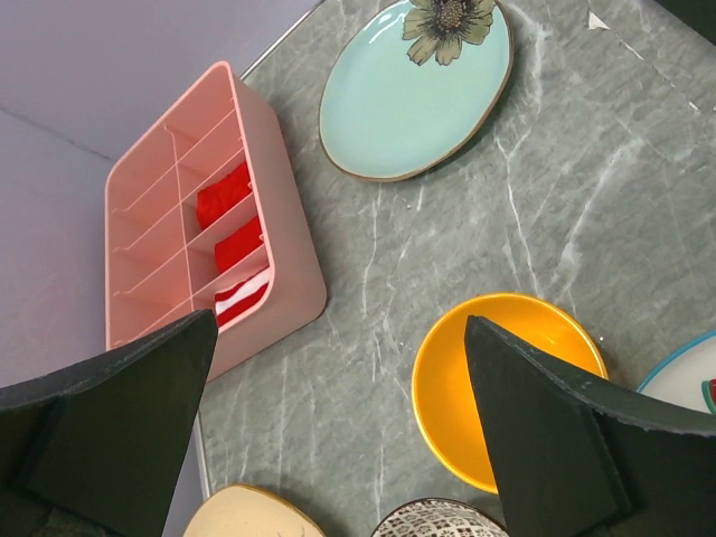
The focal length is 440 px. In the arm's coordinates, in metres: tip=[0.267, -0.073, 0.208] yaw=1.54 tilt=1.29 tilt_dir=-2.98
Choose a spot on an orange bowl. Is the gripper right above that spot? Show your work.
Orange bowl: pixel (452, 386)
Going straight down, the gripper lands at: (501, 381)
Offset right in the picture ≈ -0.022 m
Offset up in the picture ≈ -0.006 m
Picture right, in the arm's axes = (cos(yaw), sin(yaw)) = (cos(1.54), sin(1.54)) = (0.031, 1.000)
Picture up, in the arm's axes = (-sin(yaw), cos(yaw)) = (-1.000, 0.031)
Move = offset right × picture right + offset up × picture up = -0.022 × (0.031, 1.000) + (-0.006) × (-1.000, 0.031) = (0.005, -0.022) m
New position = tip + move = (0.267, -0.073) + (0.005, -0.022) = (0.272, -0.095) m
Distance to move = √(0.005² + (-0.022)²) = 0.023 m
Lined up (within 0.02 m)? 0.023 ≥ 0.02, so no
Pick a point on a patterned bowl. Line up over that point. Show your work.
Patterned bowl: pixel (442, 520)
Going straight down, the gripper lands at: (501, 381)
Offset right in the picture ≈ -0.024 m
Offset up in the picture ≈ -0.081 m
Picture right, in the arm's axes = (cos(yaw), sin(yaw)) = (cos(1.54), sin(1.54)) = (0.031, 1.000)
Picture up, in the arm's axes = (-sin(yaw), cos(yaw)) = (-1.000, 0.031)
Move = offset right × picture right + offset up × picture up = -0.024 × (0.031, 1.000) + (-0.081) × (-1.000, 0.031) = (0.080, -0.027) m
New position = tip + move = (0.267, -0.073) + (0.080, -0.027) = (0.347, -0.100) m
Distance to move = √(0.080² + (-0.027)²) = 0.084 m
Lined up before the move (within 0.02 m)? 0.084 ≥ 0.02, so no
